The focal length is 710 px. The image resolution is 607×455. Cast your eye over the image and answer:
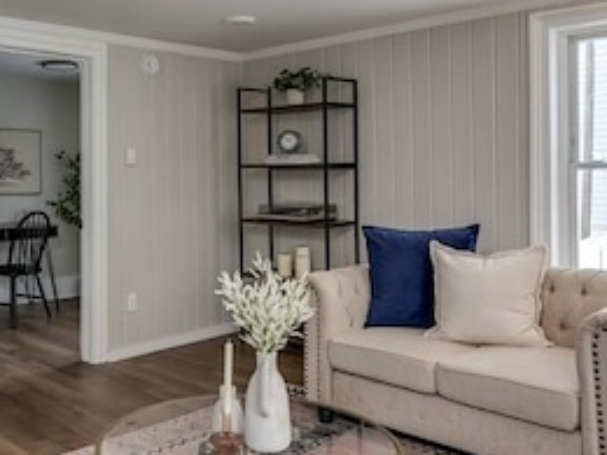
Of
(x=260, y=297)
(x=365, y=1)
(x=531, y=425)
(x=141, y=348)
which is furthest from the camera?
(x=141, y=348)

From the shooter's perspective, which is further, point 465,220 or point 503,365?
point 465,220

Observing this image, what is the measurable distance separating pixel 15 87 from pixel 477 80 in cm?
436

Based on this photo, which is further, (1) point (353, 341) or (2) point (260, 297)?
(1) point (353, 341)

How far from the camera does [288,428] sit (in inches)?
95.0

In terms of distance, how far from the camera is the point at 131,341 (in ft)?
15.7

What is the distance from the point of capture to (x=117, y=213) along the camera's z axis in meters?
4.61

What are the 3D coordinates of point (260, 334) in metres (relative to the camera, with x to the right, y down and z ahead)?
(-0.15, 0.33, 2.29)

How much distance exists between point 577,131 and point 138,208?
8.80ft

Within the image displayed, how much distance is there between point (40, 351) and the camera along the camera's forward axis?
484 cm

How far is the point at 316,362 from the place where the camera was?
372 cm

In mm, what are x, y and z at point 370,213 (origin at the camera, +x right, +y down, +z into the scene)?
(407, -109, 4831)

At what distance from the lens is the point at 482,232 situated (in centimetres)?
431

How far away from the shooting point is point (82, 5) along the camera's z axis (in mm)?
3631

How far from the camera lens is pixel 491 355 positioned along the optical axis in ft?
10.9

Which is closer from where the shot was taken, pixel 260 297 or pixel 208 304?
pixel 260 297

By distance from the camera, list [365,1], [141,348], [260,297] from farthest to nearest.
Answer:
[141,348]
[365,1]
[260,297]

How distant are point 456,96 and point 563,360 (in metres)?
1.70

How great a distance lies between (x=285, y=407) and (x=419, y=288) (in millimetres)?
1562

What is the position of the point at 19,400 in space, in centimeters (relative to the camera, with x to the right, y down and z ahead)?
(-156, 95, 379)

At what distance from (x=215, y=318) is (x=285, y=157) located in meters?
1.38

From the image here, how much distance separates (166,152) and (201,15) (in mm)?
1206

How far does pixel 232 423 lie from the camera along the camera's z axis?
2434 millimetres
